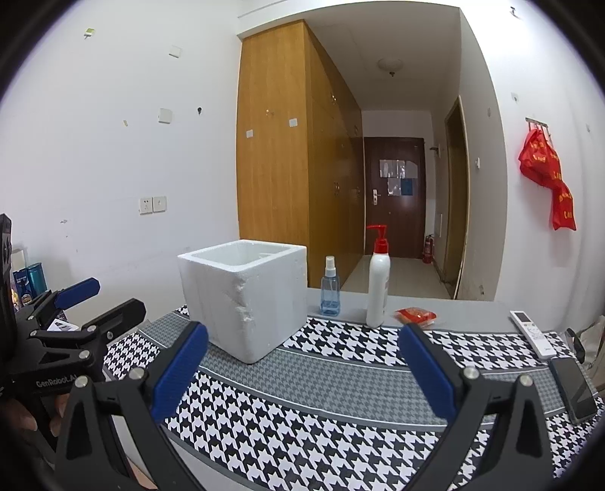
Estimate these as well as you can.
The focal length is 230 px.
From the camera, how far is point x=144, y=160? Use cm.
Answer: 94.2 centimetres
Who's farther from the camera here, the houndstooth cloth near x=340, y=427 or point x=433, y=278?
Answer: Point x=433, y=278
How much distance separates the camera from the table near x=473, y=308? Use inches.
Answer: 17.8 inches
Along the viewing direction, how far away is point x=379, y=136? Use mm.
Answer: 3398 millimetres
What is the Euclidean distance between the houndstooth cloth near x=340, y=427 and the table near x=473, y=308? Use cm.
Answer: 45.3 centimetres
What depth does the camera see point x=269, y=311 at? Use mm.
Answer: 358 millimetres
